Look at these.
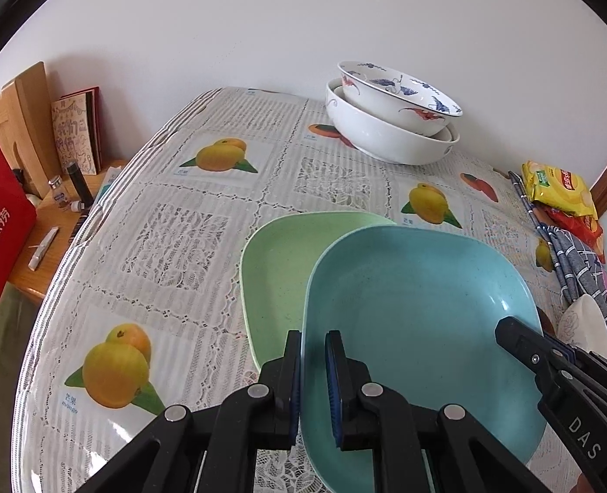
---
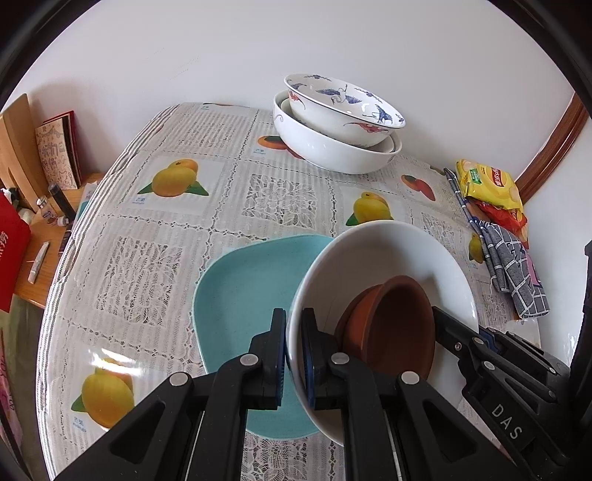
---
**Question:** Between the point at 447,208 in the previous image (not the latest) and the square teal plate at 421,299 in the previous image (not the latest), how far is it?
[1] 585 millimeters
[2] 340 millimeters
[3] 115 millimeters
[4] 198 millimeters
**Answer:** [4]

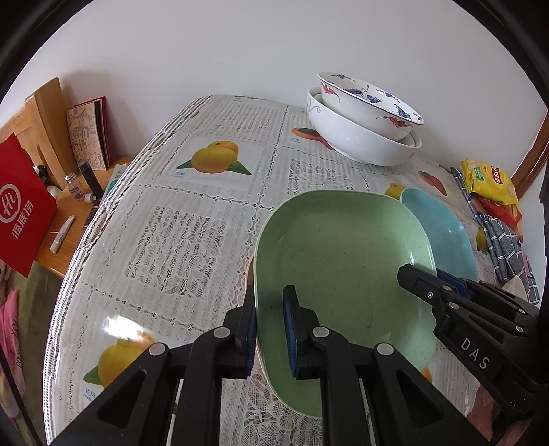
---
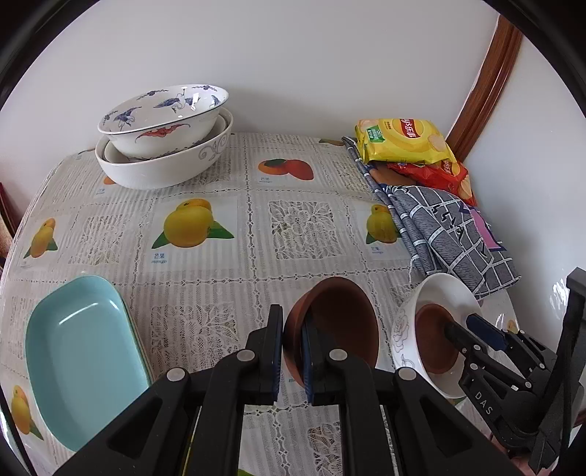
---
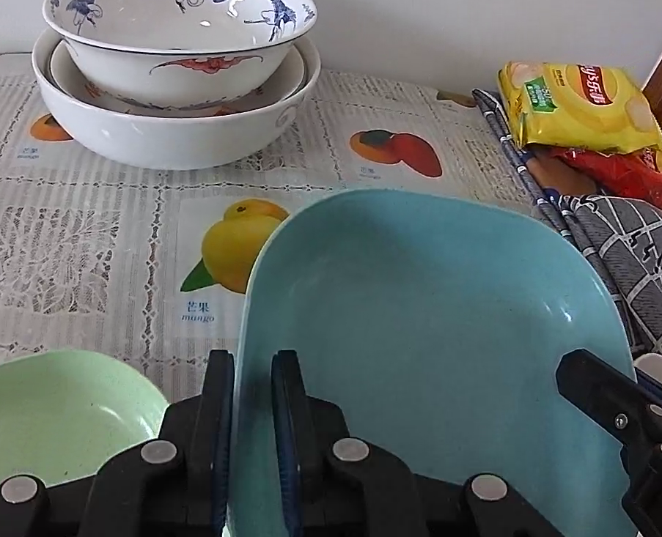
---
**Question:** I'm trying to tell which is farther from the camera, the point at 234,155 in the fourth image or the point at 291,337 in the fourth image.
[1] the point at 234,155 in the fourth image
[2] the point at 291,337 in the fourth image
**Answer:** [1]

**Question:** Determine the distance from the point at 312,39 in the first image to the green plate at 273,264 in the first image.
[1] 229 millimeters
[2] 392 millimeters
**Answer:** [2]

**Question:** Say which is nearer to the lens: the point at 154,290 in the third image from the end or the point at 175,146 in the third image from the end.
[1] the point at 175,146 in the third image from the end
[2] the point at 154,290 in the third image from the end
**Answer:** [2]

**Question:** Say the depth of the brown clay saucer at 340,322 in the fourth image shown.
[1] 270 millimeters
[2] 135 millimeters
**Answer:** [2]

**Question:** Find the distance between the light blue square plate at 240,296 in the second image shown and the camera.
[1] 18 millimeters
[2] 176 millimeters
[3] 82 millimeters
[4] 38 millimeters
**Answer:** [2]

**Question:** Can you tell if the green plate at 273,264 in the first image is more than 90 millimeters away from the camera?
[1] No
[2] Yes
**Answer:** [2]

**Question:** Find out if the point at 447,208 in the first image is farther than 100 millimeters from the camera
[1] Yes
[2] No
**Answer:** [1]

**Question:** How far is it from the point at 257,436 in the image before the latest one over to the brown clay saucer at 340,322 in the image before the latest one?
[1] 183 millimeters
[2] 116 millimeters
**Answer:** [2]

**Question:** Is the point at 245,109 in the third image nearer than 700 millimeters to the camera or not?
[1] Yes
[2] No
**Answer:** [1]

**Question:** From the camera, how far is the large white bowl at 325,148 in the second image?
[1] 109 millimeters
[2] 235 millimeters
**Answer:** [2]

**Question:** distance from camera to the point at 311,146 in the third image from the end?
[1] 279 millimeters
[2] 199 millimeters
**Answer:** [1]

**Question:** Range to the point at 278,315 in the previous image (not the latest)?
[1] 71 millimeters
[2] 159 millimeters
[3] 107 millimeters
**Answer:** [3]

